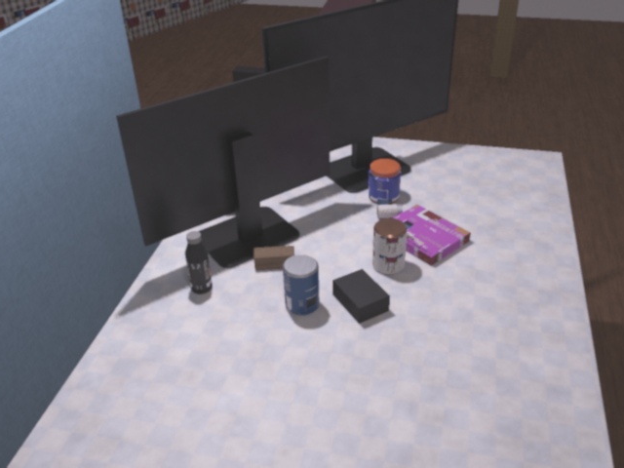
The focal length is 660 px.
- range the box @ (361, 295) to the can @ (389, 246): 14 cm
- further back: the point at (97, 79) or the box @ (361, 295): the point at (97, 79)
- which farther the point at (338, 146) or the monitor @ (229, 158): the point at (338, 146)
